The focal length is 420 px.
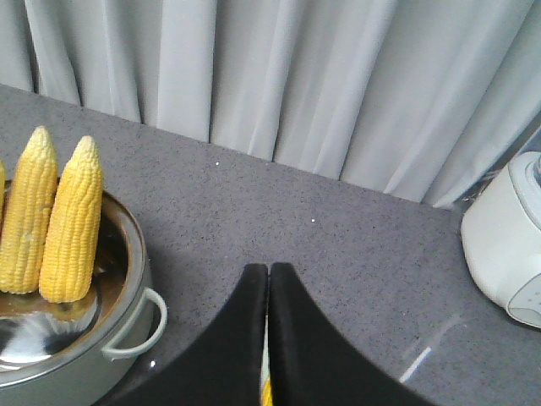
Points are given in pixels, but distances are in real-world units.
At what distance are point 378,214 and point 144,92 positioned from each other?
455mm

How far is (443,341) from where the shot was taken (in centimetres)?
54.9

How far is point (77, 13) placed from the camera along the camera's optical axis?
678 mm

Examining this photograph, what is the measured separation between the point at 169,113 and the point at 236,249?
296 mm

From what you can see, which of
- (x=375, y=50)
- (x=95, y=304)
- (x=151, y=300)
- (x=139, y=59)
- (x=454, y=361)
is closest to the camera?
(x=151, y=300)

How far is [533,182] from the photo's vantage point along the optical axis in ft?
1.755

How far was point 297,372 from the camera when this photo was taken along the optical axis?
0.220 feet

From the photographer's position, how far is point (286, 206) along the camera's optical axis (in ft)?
2.246

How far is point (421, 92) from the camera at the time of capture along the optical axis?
24.97 inches

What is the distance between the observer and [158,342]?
489 mm

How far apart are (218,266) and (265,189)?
0.578 ft

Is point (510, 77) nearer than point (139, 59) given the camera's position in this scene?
Yes

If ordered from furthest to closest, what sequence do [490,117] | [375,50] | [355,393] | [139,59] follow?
[139,59], [490,117], [375,50], [355,393]

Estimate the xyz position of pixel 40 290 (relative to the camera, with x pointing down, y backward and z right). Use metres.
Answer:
(0.105, -0.443, -0.237)

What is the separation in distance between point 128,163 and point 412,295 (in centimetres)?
48.3

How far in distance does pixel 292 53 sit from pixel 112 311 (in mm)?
436

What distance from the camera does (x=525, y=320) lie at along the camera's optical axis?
22.50 inches

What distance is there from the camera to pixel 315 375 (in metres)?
0.066

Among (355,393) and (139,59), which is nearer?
(355,393)

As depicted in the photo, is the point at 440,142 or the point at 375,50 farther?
the point at 440,142

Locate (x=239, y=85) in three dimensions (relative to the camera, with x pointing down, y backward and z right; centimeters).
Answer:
(-17.3, -69.4, -4.5)

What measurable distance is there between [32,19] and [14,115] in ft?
0.554

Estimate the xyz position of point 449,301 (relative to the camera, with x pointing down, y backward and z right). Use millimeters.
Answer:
(156, -592, 256)
